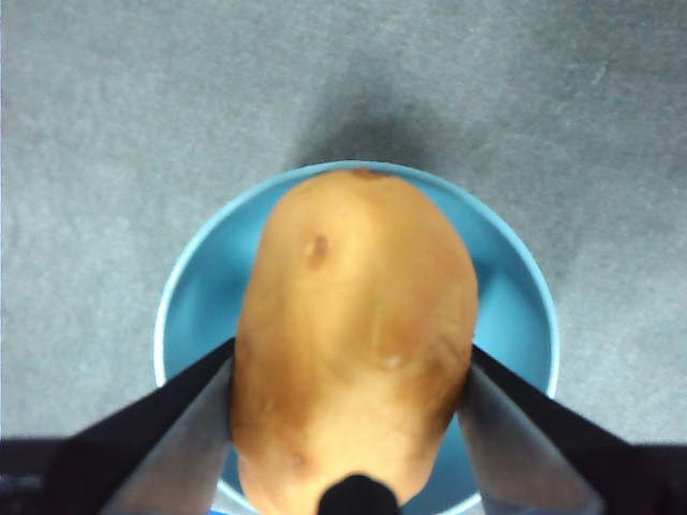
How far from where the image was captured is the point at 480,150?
0.606 feet

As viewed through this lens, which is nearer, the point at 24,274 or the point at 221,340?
the point at 221,340

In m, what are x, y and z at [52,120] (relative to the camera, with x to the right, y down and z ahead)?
(-0.111, -0.050, 0.181)

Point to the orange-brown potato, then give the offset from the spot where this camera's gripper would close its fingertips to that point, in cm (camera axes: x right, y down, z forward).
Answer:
(354, 321), offset (0.1, -1.4, -4.3)

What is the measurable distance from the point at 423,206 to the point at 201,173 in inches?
4.32

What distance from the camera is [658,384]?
20.6 centimetres

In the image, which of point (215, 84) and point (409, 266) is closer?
point (409, 266)

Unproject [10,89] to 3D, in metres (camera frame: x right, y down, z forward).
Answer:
(-0.126, -0.061, 0.178)

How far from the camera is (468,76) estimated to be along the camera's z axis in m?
0.179

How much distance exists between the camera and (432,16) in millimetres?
174

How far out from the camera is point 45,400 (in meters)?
0.207

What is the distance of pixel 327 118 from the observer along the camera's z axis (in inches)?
7.14

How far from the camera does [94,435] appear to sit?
8.0cm

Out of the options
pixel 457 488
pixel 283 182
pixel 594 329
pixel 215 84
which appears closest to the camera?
pixel 283 182

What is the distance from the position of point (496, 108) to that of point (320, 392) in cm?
13.5

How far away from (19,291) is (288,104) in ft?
0.432

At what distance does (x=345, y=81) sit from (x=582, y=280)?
0.401ft

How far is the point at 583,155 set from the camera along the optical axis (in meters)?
0.185

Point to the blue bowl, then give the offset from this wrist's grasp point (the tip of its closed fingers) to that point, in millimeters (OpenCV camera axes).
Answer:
(193, 312), offset (-50, -8, 19)
